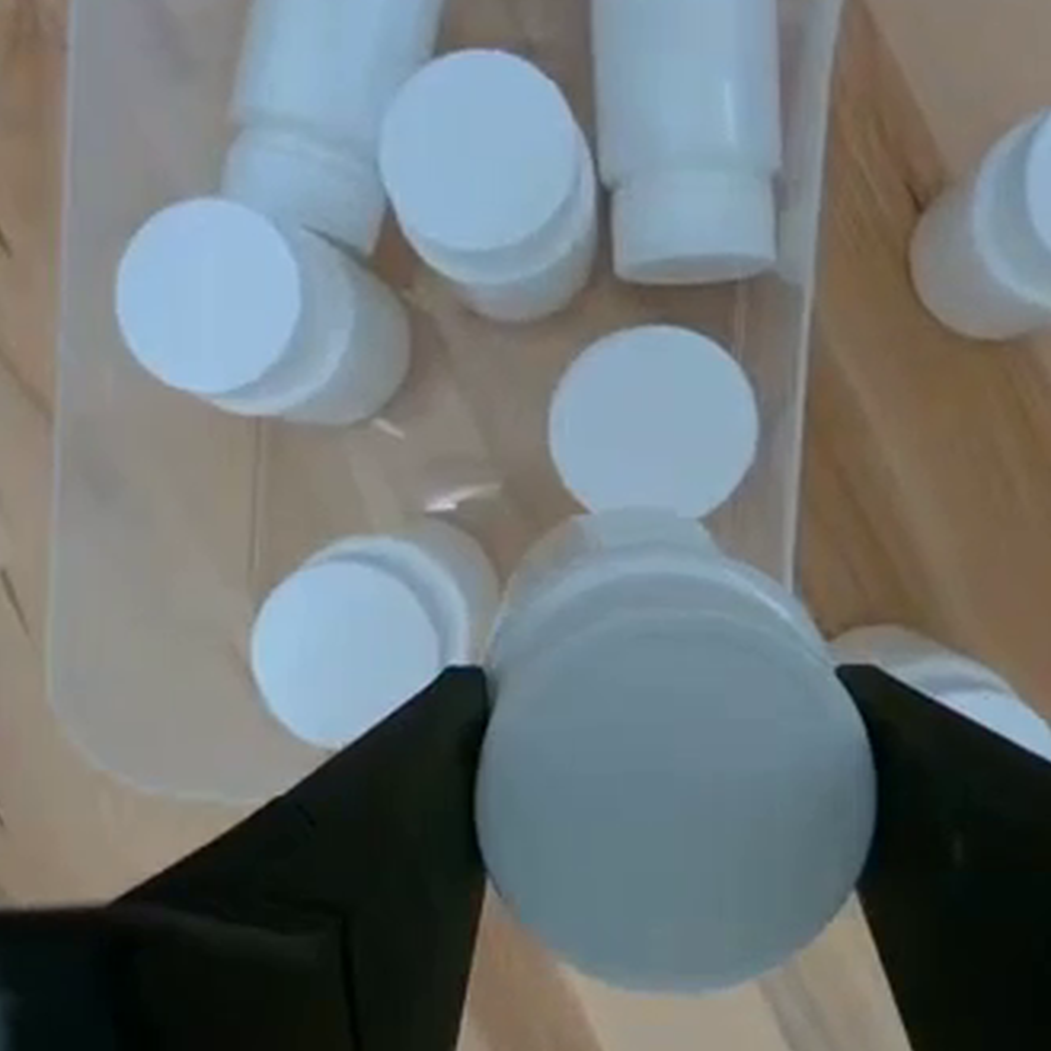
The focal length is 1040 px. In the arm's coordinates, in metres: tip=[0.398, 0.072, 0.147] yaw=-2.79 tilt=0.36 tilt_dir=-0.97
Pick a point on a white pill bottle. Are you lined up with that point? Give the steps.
White pill bottle: pixel (669, 790)
Where the gripper would land: (675, 718)
Gap right in the image: about 0.000 m
Gap up in the image: about -0.003 m
Image right, in the arm's axes = (cos(yaw), sin(yaw)) = (cos(-2.79), sin(-2.79)) = (-0.939, -0.344)
Image up, in the arm's axes = (-sin(yaw), cos(yaw)) = (0.344, -0.939)
Move = gap right * image right + gap up * image up = 0.000 * (-0.939, -0.344) + (-0.003) * (0.344, -0.939) = (-0.001, 0.003) m
Target = tip + move = (0.398, 0.072) + (-0.001, 0.003) = (0.397, 0.075) m
Length of the move = sqrt((-0.001)^2 + 0.003^2) = 0.003 m
Lined up (within 0.02 m)? 0.003 < 0.02, so yes
